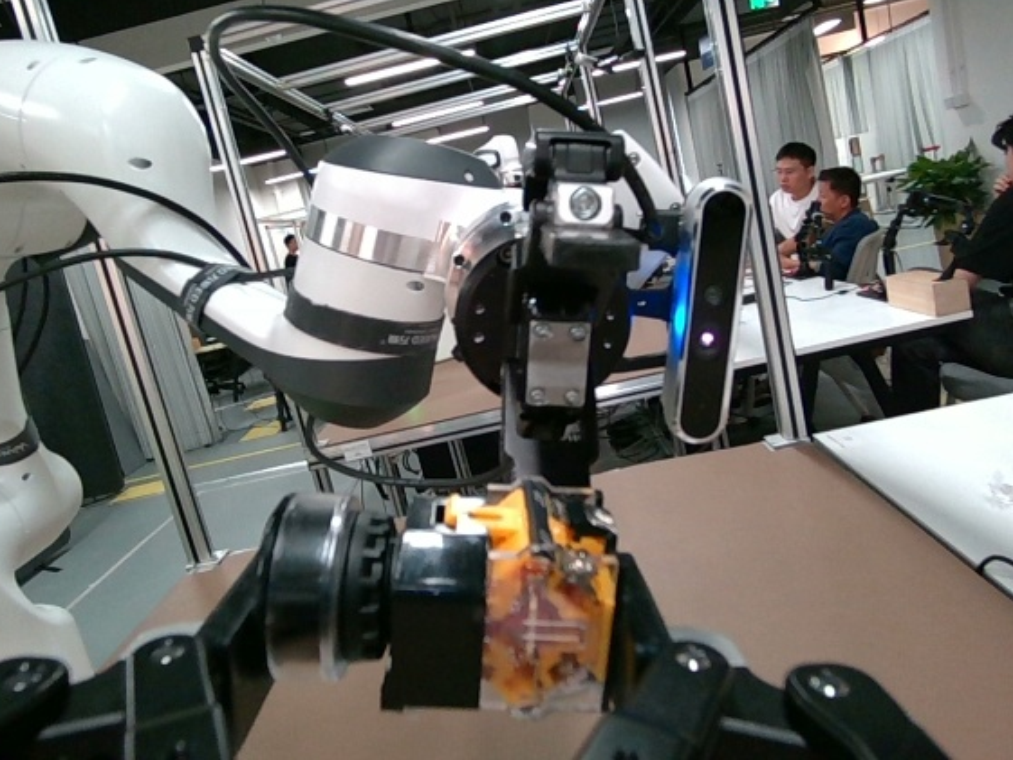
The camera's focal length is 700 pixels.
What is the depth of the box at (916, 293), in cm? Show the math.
Real span ≈ 24.3 cm
Opposite edges: (887, 293), (968, 293)
Apparent span = 968 - 887 = 81 px
Distance = focal length * real span / apparent span = 700 * 24.3 / 81 = 210.0 cm
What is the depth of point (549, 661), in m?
0.129
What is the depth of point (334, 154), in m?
0.364
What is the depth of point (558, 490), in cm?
15.1
